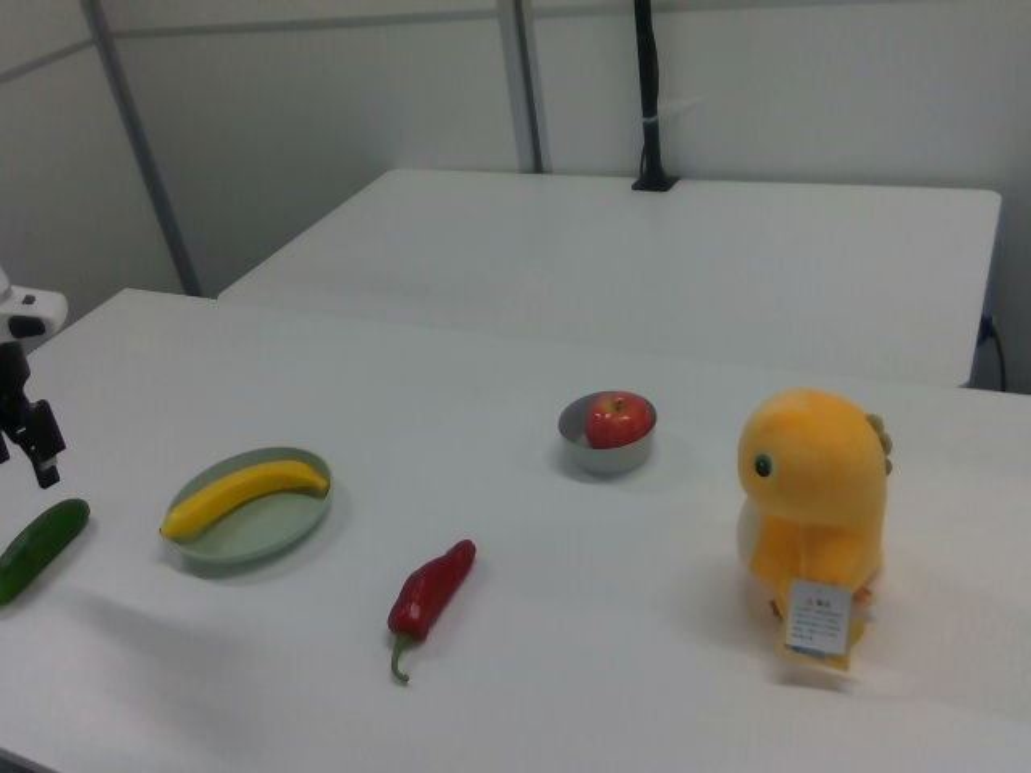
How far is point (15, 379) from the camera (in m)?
1.009
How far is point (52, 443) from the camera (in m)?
1.033
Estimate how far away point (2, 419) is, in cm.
102.2
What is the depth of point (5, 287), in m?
0.986
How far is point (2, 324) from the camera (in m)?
0.968
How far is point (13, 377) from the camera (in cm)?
100.7
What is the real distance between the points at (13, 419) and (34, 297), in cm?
13.0
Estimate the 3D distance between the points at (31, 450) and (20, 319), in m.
0.145
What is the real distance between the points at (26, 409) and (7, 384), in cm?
3.4
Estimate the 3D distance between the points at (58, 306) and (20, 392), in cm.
10.0
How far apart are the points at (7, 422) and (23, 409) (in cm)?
3.0
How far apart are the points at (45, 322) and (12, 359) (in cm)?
6.2
